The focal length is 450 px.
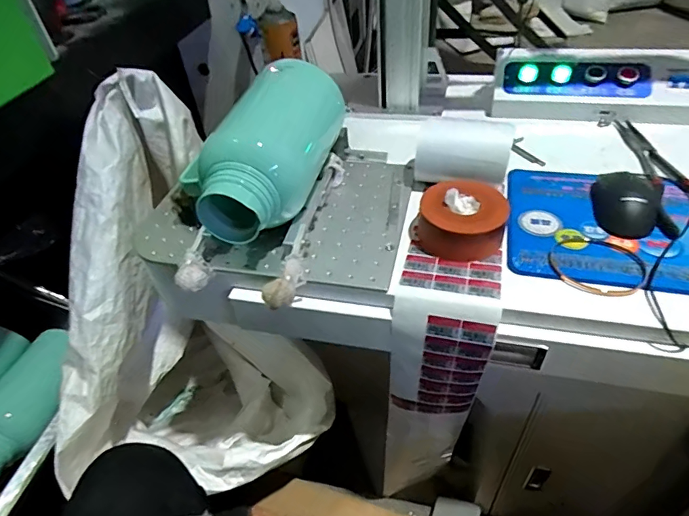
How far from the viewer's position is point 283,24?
2.348 ft

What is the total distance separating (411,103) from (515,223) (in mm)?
319

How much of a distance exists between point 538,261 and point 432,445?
0.328 m

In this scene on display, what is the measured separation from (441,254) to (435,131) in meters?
0.150

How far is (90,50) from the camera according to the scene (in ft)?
2.473

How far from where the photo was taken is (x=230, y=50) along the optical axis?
125.6cm

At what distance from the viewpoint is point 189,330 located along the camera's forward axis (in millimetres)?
981

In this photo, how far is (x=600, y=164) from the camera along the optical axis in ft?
2.065

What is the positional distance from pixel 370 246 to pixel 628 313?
27.0cm

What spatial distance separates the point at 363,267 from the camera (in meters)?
0.510

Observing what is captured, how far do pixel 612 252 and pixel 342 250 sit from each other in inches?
11.75

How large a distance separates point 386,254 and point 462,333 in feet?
0.399

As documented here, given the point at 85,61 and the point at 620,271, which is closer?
the point at 620,271

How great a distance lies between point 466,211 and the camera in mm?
514

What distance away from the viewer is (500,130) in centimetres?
54.5

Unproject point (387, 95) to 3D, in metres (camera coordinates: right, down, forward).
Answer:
(0.072, -0.273, 0.756)

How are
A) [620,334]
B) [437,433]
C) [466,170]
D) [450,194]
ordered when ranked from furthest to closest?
[437,433] → [466,170] → [450,194] → [620,334]

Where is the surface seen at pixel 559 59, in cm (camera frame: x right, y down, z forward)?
(34.3, -31.6, 72.0)

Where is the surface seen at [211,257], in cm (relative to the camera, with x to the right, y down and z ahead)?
(-15.6, 0.0, 53.3)

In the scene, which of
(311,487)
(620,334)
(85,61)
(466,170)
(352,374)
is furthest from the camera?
(352,374)

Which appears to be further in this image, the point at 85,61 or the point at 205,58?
the point at 205,58

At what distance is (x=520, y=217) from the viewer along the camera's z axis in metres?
0.551
